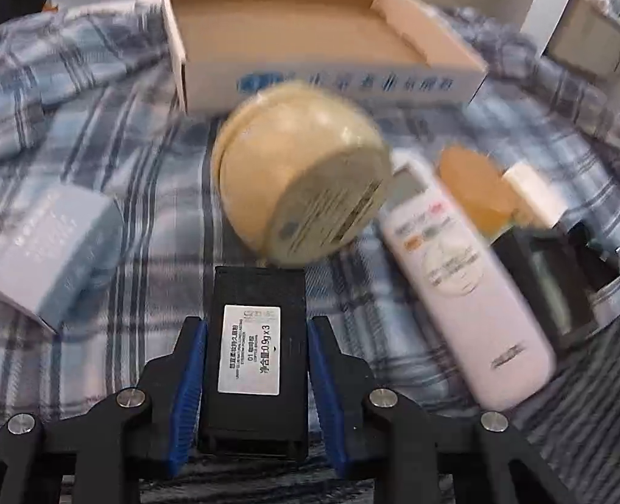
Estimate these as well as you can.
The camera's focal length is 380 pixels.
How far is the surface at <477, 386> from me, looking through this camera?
15 cm
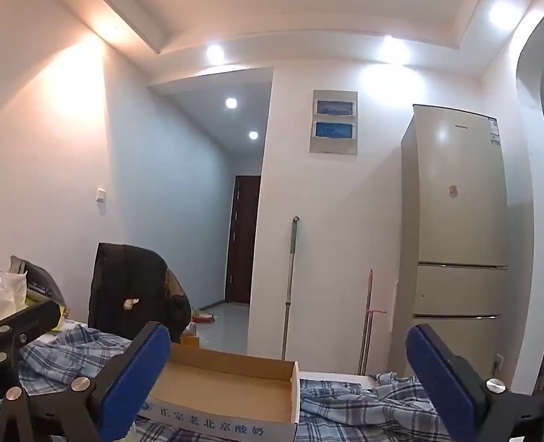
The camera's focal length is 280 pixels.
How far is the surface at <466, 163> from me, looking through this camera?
114 cm
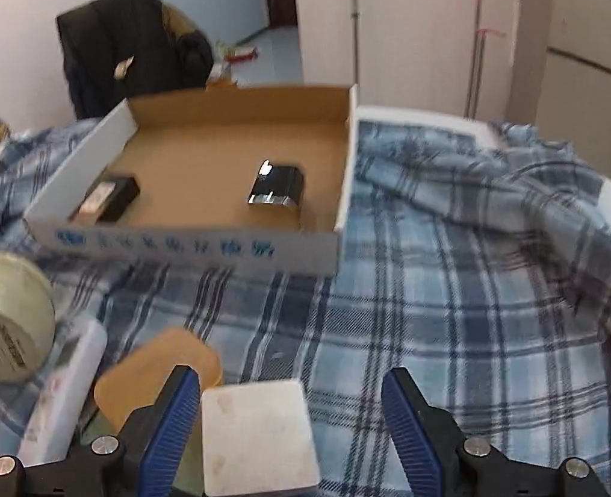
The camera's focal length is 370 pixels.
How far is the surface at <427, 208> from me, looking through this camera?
26 cm
